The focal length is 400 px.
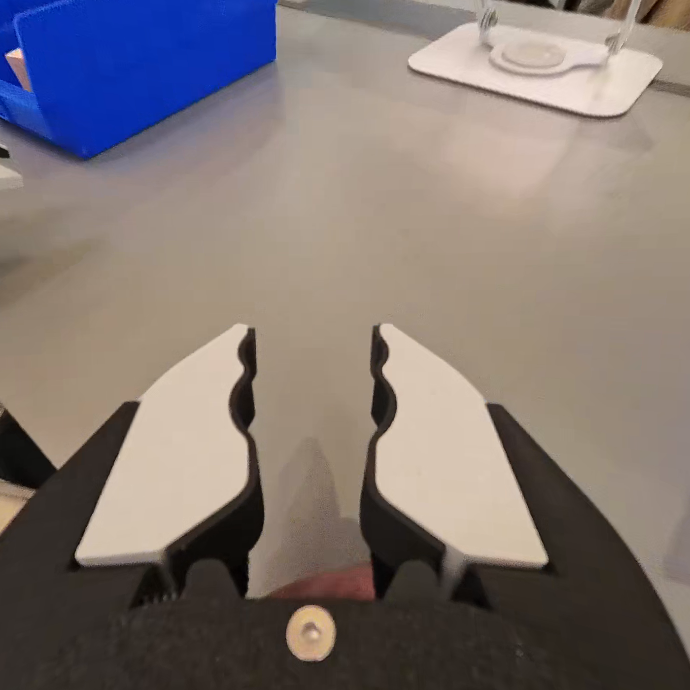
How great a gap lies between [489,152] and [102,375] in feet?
1.12

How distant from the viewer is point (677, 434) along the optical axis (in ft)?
0.65

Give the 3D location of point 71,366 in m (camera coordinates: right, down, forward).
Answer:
(-0.155, 0.013, 0.211)

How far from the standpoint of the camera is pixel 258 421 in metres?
0.20

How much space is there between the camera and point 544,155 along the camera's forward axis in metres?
0.35

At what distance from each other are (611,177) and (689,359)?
0.17m

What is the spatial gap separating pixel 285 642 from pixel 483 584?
0.03 metres

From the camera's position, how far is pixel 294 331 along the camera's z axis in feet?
0.76

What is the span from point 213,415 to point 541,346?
19.8 centimetres

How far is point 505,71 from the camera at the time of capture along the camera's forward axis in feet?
1.45

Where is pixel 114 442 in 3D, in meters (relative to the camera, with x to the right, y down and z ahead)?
(-0.048, 0.020, 0.077)

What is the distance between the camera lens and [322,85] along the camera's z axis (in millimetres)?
432

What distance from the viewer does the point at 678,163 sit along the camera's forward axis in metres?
0.34

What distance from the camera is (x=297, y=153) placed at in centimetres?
35.0

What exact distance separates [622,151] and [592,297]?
0.18 m

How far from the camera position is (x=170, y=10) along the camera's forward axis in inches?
13.25

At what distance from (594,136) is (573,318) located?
0.22 metres

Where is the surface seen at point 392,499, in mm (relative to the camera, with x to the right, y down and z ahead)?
(8, 28, 70)
